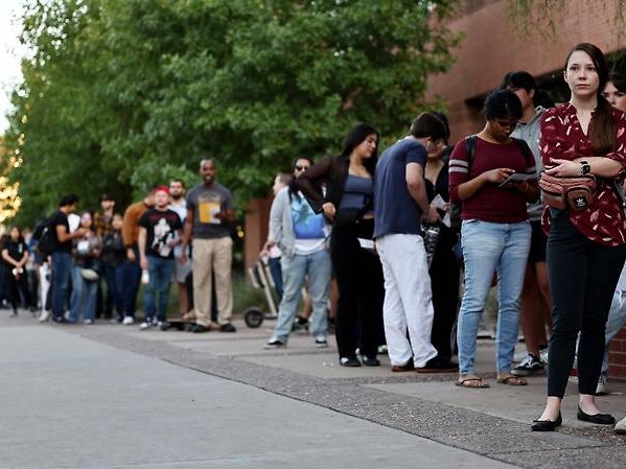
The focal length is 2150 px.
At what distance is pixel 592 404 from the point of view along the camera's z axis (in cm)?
1089

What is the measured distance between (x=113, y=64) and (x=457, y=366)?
2817cm

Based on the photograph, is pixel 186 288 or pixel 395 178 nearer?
pixel 395 178

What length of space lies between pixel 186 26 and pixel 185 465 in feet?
106

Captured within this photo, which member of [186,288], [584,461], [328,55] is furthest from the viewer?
[328,55]

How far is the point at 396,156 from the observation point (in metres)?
16.0

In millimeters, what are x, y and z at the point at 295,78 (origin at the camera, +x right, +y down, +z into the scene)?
(-323, -2833, 39116)

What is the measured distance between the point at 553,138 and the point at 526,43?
25320 millimetres

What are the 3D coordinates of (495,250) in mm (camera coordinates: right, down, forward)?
(1191, 102, 13990)

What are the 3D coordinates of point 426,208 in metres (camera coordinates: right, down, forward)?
(0.85, -0.19, 16.03)

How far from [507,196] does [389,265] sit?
239cm

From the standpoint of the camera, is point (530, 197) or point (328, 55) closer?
point (530, 197)

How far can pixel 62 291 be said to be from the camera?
32792 millimetres

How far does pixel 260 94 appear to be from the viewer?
39.9 m

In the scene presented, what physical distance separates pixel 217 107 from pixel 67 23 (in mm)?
13887

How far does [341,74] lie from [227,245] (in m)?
13.0

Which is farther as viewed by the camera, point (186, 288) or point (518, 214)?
point (186, 288)

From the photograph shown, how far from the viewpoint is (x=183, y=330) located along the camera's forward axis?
92.0ft

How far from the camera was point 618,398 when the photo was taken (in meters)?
12.7

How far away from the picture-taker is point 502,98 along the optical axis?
13.5 meters

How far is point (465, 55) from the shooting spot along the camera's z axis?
41461 millimetres

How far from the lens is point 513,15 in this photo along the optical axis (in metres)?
14.2

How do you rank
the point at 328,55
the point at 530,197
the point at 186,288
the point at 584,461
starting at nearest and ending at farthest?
the point at 584,461, the point at 530,197, the point at 186,288, the point at 328,55
